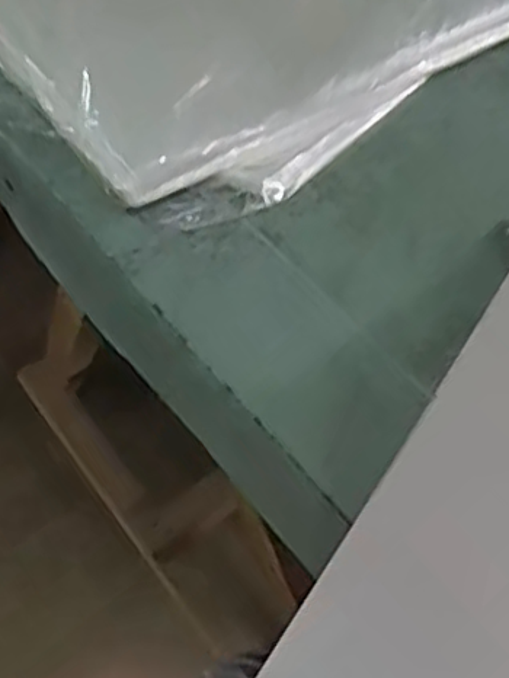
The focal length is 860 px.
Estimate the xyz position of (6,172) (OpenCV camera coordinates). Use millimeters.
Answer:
(-146, -98, 501)

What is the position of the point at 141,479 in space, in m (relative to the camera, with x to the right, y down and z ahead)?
(-0.134, 0.166, 1.028)

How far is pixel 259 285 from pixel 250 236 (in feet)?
0.10

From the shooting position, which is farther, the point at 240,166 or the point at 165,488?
the point at 165,488

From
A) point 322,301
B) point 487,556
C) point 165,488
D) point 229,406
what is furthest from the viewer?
point 165,488

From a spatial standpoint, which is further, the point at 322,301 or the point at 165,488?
the point at 165,488

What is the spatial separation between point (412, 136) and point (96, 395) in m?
0.64

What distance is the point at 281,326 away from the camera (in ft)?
1.32

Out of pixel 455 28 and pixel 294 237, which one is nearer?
pixel 294 237

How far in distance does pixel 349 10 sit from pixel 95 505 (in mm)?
844

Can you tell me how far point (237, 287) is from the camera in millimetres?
413

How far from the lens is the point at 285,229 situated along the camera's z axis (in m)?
0.43

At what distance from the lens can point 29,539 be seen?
3.870 ft

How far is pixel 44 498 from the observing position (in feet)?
3.95

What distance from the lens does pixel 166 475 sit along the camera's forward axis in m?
1.03

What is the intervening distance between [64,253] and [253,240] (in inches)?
4.95

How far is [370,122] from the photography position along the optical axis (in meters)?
0.48

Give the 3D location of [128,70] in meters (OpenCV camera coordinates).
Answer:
(-0.070, -0.150, 0.475)

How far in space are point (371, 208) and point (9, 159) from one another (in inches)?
8.06

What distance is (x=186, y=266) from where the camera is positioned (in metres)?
0.42

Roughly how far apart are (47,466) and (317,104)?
87.4 centimetres

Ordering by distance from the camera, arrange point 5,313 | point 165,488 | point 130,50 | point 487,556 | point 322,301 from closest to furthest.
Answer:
point 487,556, point 322,301, point 130,50, point 165,488, point 5,313

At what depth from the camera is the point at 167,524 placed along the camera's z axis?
1.03m
